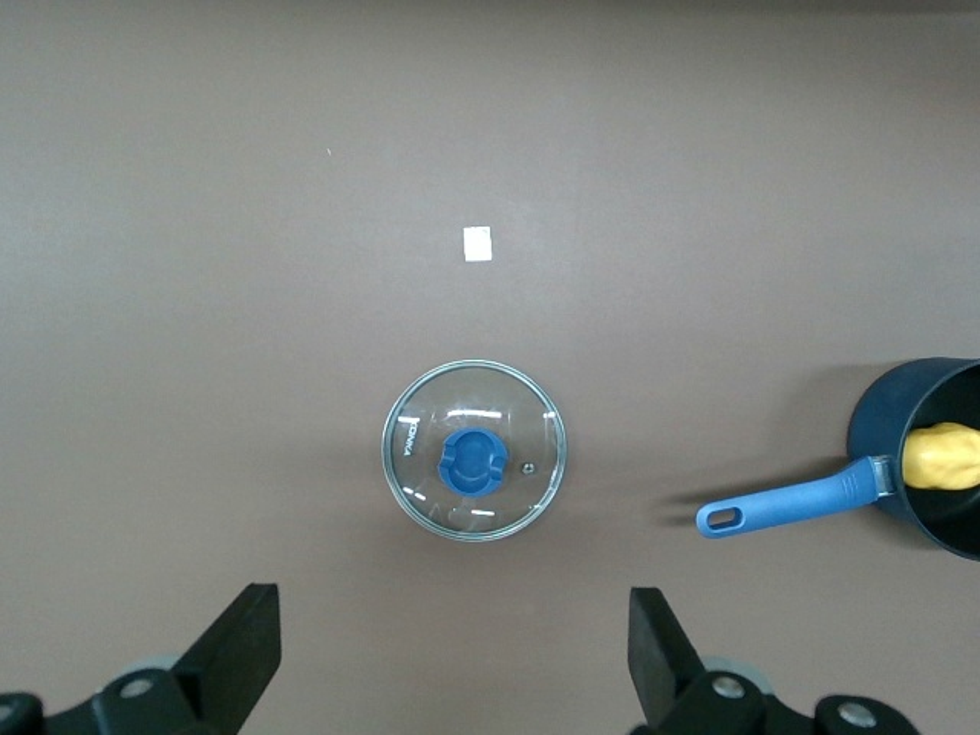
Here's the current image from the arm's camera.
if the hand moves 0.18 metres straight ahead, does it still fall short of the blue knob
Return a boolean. True
